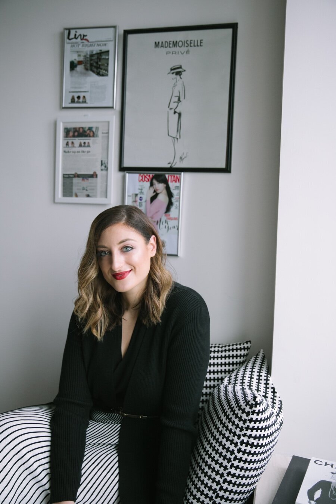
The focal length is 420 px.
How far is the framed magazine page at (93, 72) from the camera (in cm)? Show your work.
Endpoints: (90, 27), (88, 108)
Real size: about 38.9 cm
Size in pixels = sqrt((90 - 88)^2 + (108 - 27)^2) = 81 px
Distance = focal length * real size / size in pixels = 420 * 38.9 / 81 = 201.7 cm
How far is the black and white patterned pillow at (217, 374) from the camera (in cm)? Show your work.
Endpoints: (213, 344), (200, 416)
Real size: about 29.3 cm
Size in pixels = sqrt((213 - 200)^2 + (416 - 344)^2) = 73 px
Distance = focal length * real size / size in pixels = 420 * 29.3 / 73 = 168.6 cm
